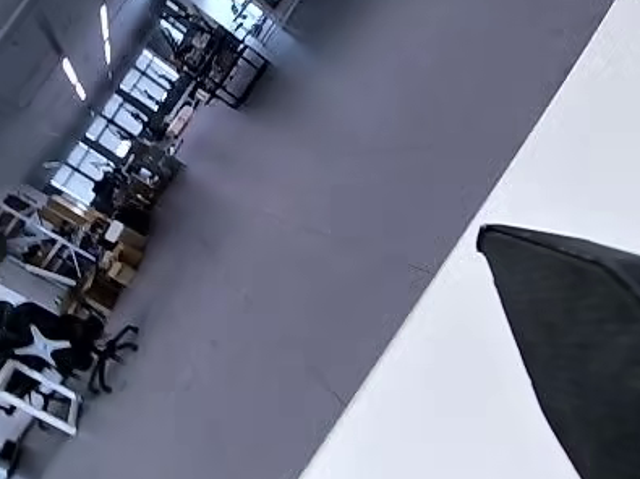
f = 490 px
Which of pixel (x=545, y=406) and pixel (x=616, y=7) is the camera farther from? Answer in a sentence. Between pixel (x=616, y=7) and pixel (x=545, y=406), the one that lies farther from the camera is pixel (x=616, y=7).
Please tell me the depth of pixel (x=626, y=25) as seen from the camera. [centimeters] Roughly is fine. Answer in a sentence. The distance from the camera to pixel (x=626, y=25) is 44 cm.
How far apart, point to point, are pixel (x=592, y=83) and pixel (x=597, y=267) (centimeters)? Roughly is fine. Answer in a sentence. The real-world distance between pixel (x=592, y=83) and pixel (x=597, y=267) is approximately 43 cm.
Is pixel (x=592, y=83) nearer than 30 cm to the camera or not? no
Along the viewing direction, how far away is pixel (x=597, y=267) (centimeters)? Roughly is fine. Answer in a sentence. In camera coordinates, pixel (x=597, y=267) has a depth of 7 cm.
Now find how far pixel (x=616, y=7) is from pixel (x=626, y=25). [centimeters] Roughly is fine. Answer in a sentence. In the real scene, pixel (x=626, y=25) and pixel (x=616, y=7) are separated by 4 cm, point to point.
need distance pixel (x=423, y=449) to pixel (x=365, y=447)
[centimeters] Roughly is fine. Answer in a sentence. The Euclidean distance from pixel (x=423, y=449) to pixel (x=365, y=447) measures 6 cm.
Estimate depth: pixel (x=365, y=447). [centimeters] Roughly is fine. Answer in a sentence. The distance between the lens and pixel (x=365, y=447) is 39 cm.
